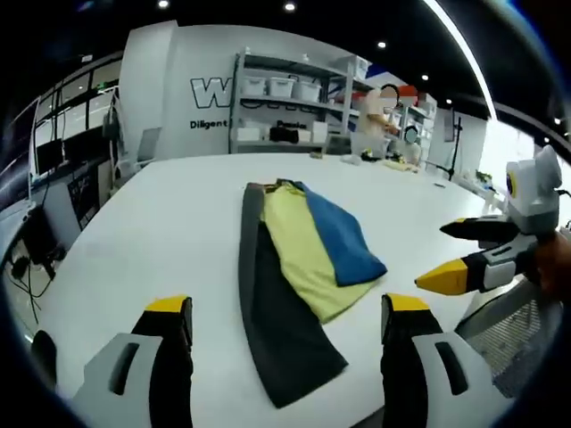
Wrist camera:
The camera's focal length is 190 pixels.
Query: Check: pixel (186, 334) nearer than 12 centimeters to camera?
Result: yep
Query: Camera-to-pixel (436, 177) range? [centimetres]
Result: 130.9
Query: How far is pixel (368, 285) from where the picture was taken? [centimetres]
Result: 25.1
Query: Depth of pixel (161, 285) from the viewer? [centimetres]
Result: 20.9
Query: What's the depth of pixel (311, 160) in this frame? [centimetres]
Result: 106.4
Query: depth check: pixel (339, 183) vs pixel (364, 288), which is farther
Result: pixel (339, 183)
